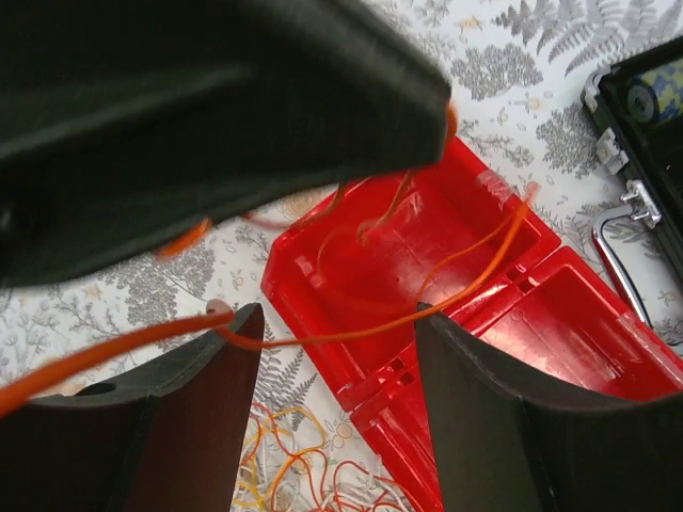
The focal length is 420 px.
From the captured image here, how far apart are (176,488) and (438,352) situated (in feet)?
0.23

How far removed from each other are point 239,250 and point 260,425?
15.3 centimetres

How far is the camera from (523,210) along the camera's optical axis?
0.835 feet

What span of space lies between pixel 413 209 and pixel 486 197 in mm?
86

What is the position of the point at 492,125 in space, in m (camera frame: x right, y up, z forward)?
(0.126, 0.113, 0.349)

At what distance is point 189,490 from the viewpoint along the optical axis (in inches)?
3.15

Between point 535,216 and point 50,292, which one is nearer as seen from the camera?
point 535,216

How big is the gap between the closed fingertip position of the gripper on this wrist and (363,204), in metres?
0.17

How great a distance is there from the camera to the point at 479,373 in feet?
0.28

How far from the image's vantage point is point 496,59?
360mm

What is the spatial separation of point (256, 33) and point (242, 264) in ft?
1.11

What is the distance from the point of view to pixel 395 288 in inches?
13.37

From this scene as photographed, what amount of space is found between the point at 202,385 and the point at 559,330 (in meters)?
0.29

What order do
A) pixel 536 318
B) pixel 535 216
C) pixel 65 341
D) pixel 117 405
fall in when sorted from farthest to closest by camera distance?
pixel 65 341
pixel 536 318
pixel 535 216
pixel 117 405

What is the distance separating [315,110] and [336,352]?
25.6 centimetres

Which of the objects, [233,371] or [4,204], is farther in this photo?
[233,371]

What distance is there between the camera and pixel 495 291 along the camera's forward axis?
0.818 feet

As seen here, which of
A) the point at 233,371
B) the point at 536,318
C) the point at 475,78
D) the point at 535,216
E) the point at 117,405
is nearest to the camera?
the point at 117,405

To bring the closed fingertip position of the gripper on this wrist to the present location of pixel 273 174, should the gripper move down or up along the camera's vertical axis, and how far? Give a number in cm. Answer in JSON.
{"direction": "up", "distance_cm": 3.3}

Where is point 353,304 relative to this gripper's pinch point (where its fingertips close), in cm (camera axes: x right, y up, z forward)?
(1.1, -1.7, 19.6)

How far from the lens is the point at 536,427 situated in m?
0.06

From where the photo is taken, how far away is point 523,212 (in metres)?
0.25

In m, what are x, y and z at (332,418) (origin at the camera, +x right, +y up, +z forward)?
(-0.008, -0.126, 0.334)

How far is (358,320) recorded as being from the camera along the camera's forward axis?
34.2 centimetres

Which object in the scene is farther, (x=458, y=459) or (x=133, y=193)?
(x=458, y=459)

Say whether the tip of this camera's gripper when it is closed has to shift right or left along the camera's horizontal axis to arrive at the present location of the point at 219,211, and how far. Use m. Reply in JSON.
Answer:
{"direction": "left", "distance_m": 0.020}

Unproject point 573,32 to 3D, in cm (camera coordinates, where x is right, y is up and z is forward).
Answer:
(19.5, 19.2, 34.8)
